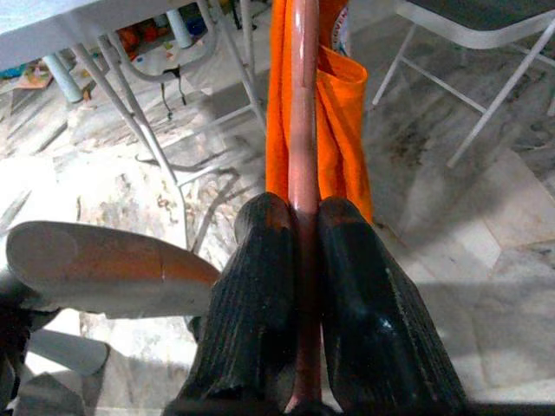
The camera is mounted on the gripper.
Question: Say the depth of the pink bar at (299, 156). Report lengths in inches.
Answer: 3.9 in.

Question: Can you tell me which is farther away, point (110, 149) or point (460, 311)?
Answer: Point (110, 149).

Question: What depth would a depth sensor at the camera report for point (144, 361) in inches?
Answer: 35.0 in.

